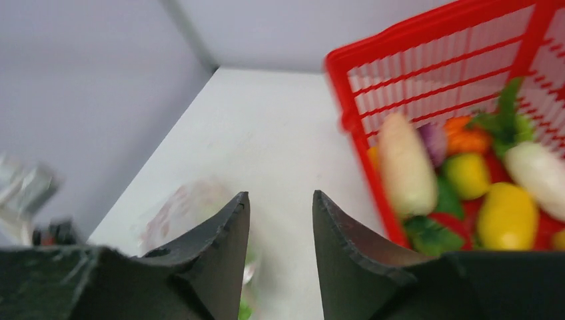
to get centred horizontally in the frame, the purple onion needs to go left.
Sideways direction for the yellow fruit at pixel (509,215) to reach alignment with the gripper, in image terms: left.
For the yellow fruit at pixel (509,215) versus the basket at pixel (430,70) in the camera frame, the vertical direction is down.
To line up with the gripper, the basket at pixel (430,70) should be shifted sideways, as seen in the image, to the left.
